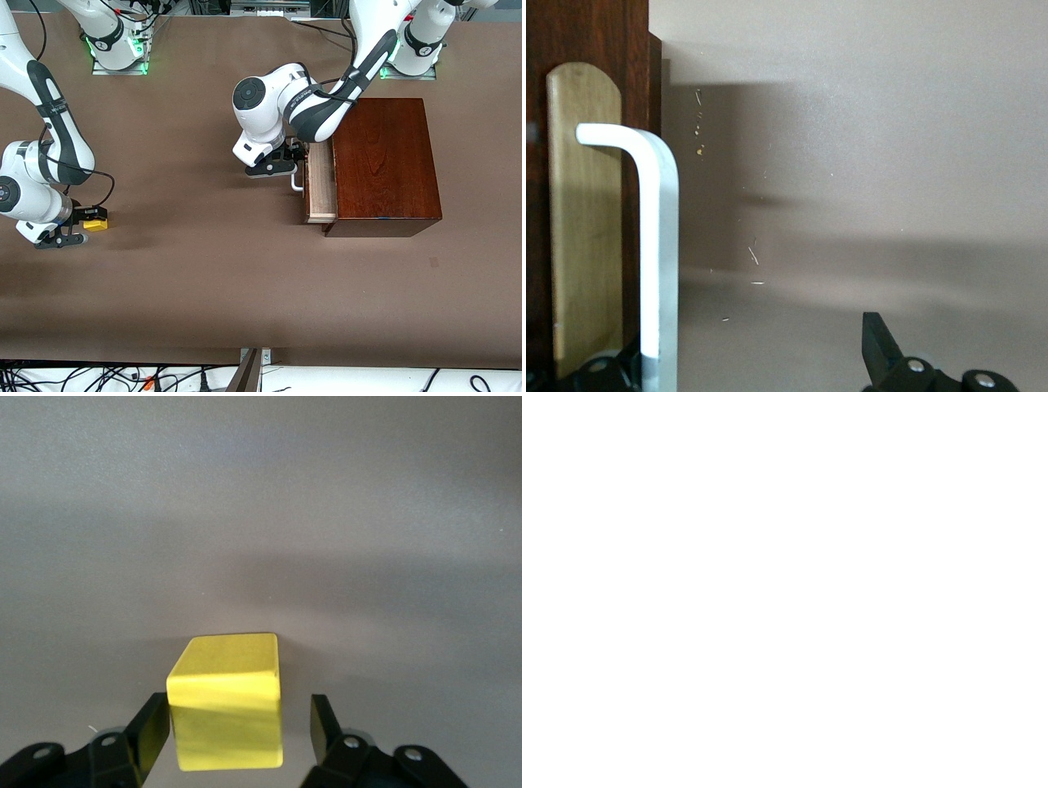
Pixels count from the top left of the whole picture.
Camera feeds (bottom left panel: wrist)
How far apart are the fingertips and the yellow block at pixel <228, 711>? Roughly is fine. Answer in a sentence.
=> The yellow block at pixel <228, 711> is located 1in from the end effector's fingertips.
